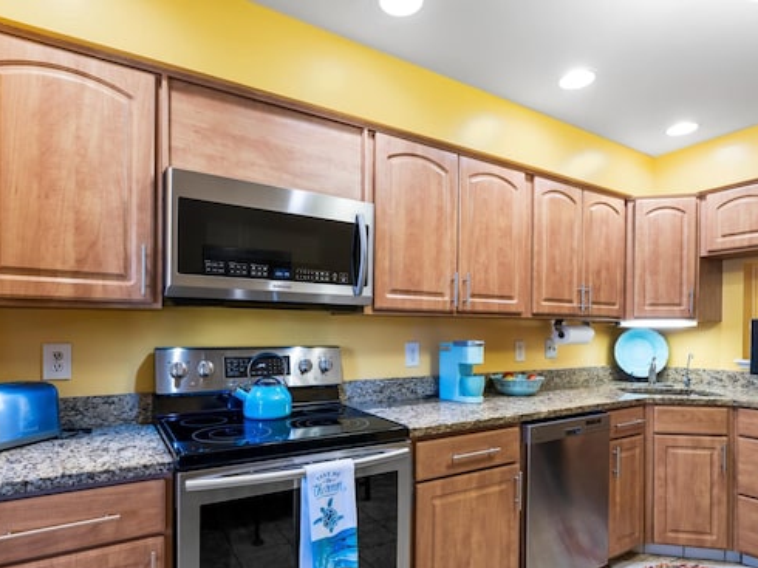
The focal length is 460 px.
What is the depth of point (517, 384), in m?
2.492
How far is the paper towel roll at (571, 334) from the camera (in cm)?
282.2
